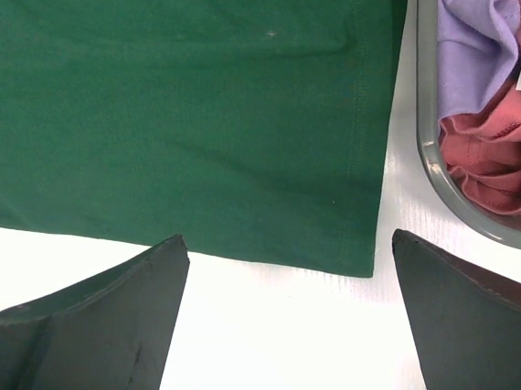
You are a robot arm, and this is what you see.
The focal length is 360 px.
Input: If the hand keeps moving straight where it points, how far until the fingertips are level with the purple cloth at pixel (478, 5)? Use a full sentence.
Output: The purple cloth at pixel (478, 5) lies ahead of the gripper tips, along the gripper axis, by 8 cm.
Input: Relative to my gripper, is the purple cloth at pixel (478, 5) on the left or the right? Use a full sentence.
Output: Relative to the gripper, the purple cloth at pixel (478, 5) is on the right.
